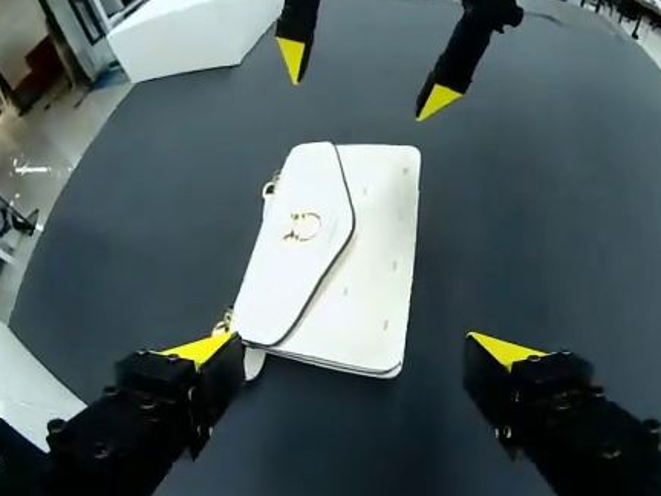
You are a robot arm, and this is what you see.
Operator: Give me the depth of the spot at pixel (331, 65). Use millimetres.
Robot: 475
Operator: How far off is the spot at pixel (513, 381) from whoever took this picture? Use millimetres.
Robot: 72
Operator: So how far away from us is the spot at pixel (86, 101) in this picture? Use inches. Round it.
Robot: 95
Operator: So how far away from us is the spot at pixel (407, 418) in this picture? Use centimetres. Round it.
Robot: 24
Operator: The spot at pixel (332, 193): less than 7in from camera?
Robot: no
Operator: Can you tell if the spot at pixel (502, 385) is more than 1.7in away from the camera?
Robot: yes
